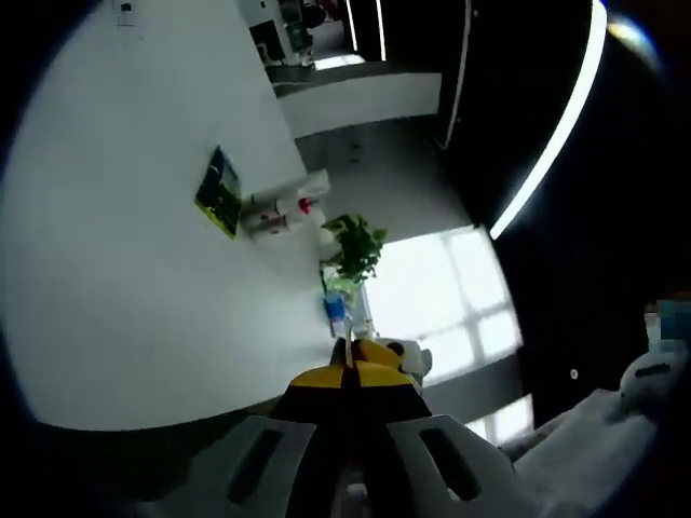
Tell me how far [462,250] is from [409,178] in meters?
1.25

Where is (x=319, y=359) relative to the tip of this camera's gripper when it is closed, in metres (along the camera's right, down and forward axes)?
(-0.100, 0.286, 0.585)

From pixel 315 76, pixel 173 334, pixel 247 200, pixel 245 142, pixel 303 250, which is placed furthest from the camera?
pixel 315 76

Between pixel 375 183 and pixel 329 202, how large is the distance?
0.68 m

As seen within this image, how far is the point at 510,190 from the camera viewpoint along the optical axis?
7.362 feet

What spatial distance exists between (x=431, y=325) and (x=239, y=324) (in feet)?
7.89

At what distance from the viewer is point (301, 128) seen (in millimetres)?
2702

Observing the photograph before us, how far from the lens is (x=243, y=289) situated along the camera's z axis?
370mm

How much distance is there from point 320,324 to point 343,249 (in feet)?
1.51

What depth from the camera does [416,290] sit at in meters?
2.52

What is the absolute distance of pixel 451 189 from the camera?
2931 millimetres

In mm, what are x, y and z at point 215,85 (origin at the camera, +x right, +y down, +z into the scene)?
(-289, -373, 320)

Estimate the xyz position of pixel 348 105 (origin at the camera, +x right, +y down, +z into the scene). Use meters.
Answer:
(-0.019, -1.988, 2.478)

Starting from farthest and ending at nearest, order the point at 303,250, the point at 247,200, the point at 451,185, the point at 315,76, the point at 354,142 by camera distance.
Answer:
the point at 354,142
the point at 451,185
the point at 315,76
the point at 303,250
the point at 247,200

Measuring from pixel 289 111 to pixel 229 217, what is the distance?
2.77m

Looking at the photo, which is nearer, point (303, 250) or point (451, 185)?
point (303, 250)

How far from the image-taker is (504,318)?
7.494ft

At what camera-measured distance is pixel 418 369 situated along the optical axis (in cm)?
21.9

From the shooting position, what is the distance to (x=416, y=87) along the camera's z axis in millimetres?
2298

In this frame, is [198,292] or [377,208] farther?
[377,208]

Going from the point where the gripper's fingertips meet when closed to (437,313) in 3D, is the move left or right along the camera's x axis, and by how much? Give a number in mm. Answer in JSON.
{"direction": "right", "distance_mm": 1002}

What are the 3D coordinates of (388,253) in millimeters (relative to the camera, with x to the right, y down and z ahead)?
(458, -73, 2705)

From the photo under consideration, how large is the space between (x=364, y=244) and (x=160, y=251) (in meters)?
1.06

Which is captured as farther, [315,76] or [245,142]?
[315,76]

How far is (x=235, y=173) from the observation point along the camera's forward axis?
1.338ft

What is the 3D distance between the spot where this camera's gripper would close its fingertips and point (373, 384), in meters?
0.04

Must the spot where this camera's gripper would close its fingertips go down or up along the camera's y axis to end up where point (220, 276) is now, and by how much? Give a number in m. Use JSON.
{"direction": "up", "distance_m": 0.024}
